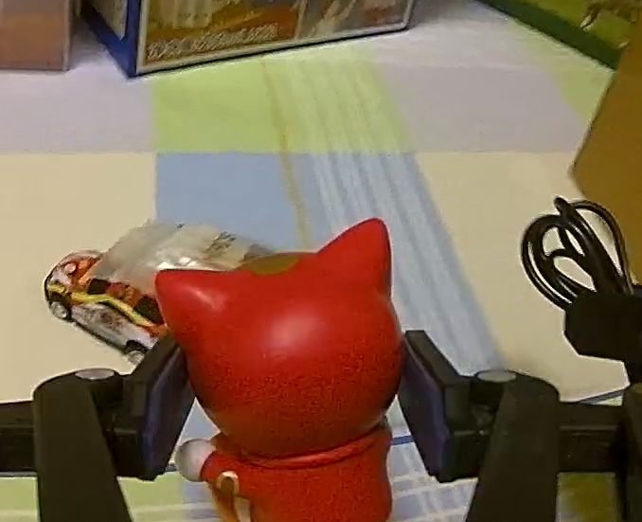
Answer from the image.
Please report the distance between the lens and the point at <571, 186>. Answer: 412 millimeters
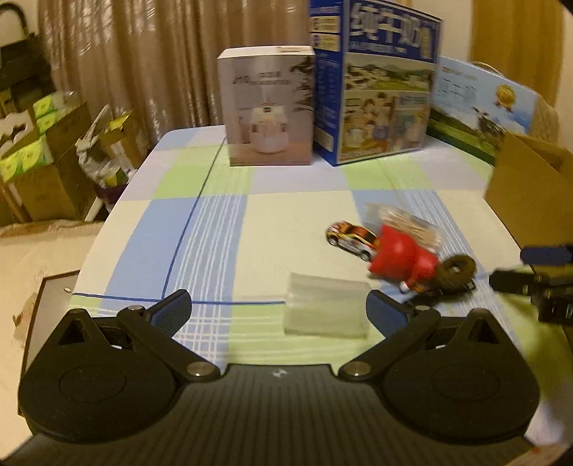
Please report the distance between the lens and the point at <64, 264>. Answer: 618 millimeters
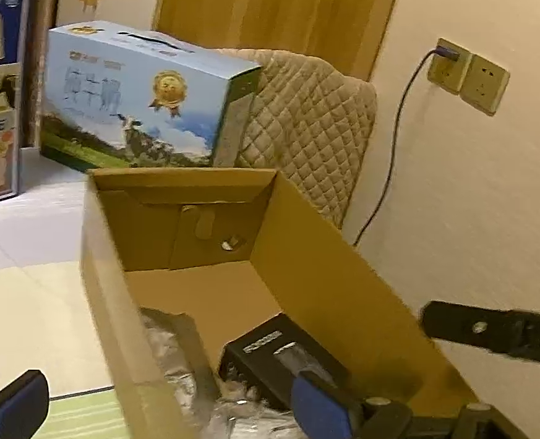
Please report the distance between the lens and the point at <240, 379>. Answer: 383 millimeters
